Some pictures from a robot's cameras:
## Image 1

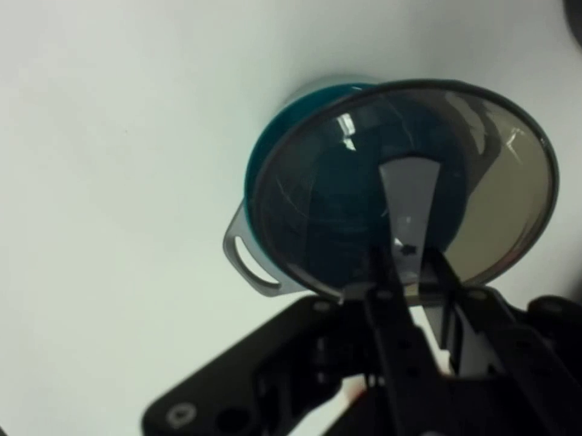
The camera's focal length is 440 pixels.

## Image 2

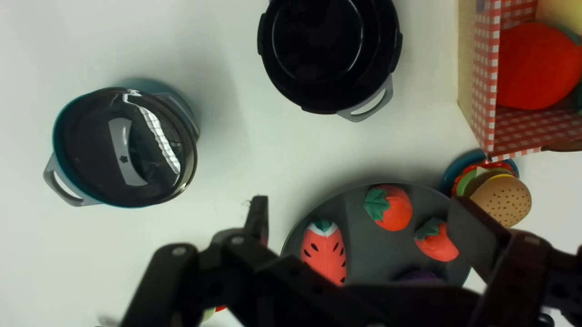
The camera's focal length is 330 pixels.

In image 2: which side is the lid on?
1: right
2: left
2
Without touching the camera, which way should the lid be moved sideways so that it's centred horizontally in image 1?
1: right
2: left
2
